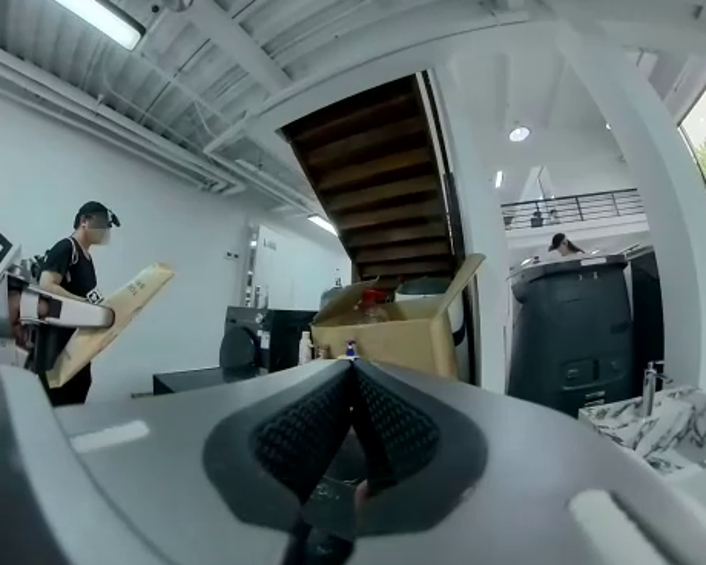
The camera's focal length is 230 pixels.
sensor-to-spot at (x=422, y=223) distance: 2.37 m
sensor-to-spot at (x=344, y=157) distance: 1.94 m
sensor-to-spot at (x=349, y=300) distance: 1.16 m
sensor-to-spot at (x=204, y=249) distance: 2.47 m
sensor-to-spot at (x=524, y=102) distance: 3.35 m
